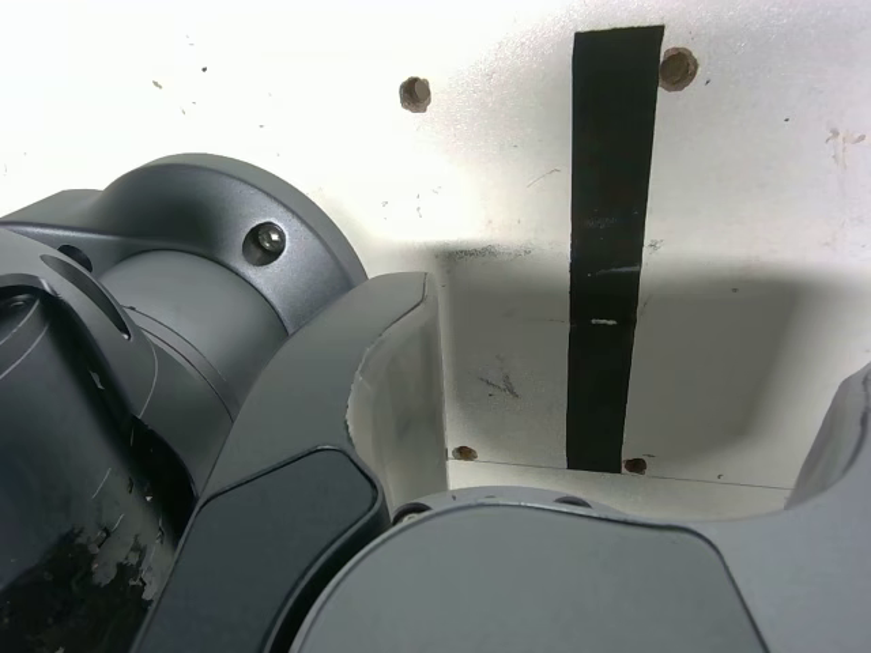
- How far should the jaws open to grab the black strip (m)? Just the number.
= 0.02
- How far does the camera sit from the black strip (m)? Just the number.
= 0.15
